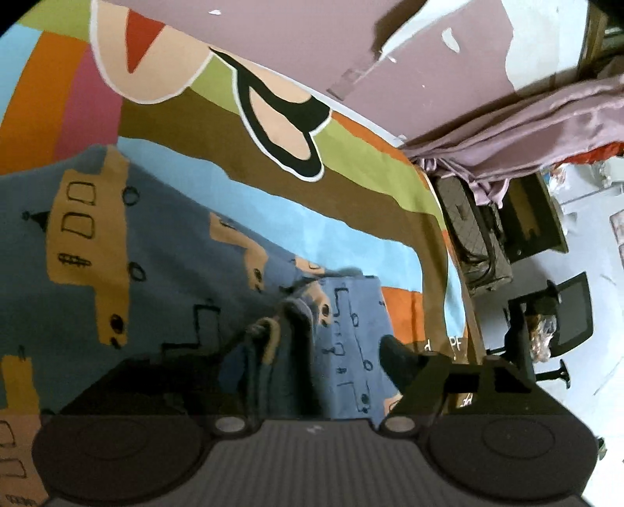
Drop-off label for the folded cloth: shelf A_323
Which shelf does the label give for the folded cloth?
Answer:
The label gives shelf A_323.
I need to know: is the blue pants at column 129, row 281 over 0.09 m from the camera?
Answer:
Yep.
How far is the colourful bedspread at column 351, row 156 from me, looking through this camera, in m? Digits only.
Answer:
0.339
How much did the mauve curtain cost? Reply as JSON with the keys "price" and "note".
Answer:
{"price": null, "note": "The price of the curtain can't be told from the photo."}
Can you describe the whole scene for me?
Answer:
A gripper is held over a bed covered with a brightly patterned sheet, and a blue-grey printed garment or cloth lies on it. Beyond the bed are a pinkish wall with peeling paint, a mauve curtain, a piece of luggage and a dark chair on a pale floor. The view is tilted, so the room appears sideways.
what's the gap in depth from the dark suitcase at column 476, row 242 to the office chair at column 561, row 318
(Unit: m) Digits only.
Answer:
0.614
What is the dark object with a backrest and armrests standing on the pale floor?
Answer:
It is an office chair.
